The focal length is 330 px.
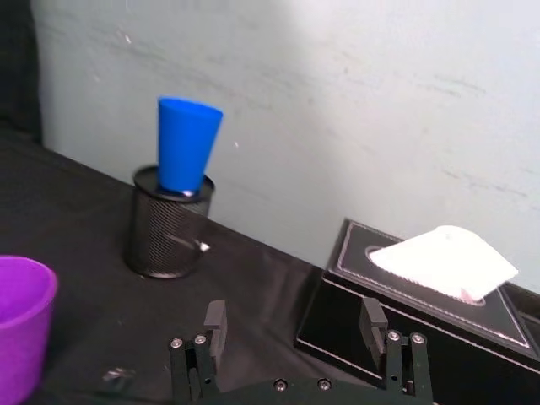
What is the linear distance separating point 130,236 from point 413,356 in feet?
0.994

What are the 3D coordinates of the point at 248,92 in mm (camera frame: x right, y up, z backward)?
(-44, 230, -691)

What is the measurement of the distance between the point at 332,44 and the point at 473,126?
0.288 meters

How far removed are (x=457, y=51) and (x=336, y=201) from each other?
1.100 ft

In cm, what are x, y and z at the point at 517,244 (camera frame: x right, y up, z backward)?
(44.9, -7.5, -59.5)

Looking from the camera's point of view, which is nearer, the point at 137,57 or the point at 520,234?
the point at 520,234

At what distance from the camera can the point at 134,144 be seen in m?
0.844

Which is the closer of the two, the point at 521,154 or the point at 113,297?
the point at 113,297

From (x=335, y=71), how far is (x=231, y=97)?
22.4 centimetres

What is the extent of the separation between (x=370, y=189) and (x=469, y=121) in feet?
0.670

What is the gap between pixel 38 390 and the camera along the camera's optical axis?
22.0 cm

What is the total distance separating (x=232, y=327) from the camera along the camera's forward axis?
12.44 inches

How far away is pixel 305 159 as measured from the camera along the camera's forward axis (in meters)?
0.690

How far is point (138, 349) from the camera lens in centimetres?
26.7

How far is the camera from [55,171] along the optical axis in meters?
0.497

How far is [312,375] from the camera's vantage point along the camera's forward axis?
290 mm

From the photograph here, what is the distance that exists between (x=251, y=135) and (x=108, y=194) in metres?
0.336

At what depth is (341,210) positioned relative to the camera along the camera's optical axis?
69.7 centimetres

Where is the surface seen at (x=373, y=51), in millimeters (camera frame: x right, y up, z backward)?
(184, 268, -586)

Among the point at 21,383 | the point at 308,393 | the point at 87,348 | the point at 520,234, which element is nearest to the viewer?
the point at 308,393

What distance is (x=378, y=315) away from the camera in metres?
0.150

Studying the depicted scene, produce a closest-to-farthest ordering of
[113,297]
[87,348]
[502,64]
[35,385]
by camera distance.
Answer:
[35,385]
[87,348]
[113,297]
[502,64]

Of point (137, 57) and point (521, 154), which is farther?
point (137, 57)
